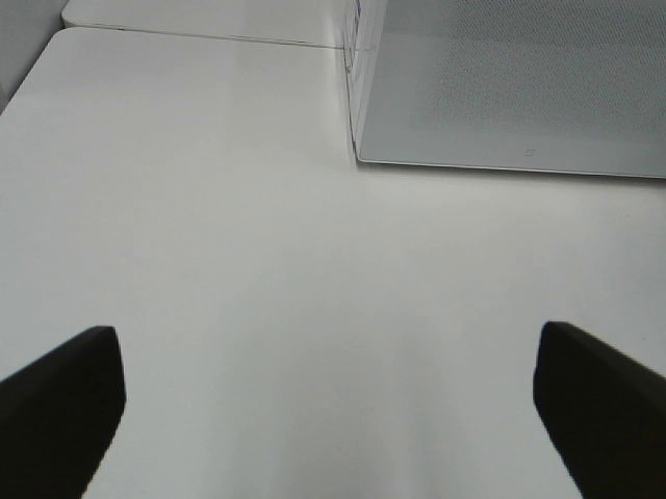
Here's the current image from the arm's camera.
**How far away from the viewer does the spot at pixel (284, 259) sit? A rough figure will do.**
Roughly 44 centimeters

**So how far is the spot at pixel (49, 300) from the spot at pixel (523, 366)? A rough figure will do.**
Roughly 37 centimeters

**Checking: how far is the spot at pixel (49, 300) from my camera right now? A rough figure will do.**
Roughly 39 centimeters

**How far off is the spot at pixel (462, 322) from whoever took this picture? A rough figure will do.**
Roughly 42 centimeters

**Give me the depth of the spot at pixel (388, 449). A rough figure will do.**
Roughly 34 centimeters

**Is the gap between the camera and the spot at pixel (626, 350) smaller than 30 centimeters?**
Nope

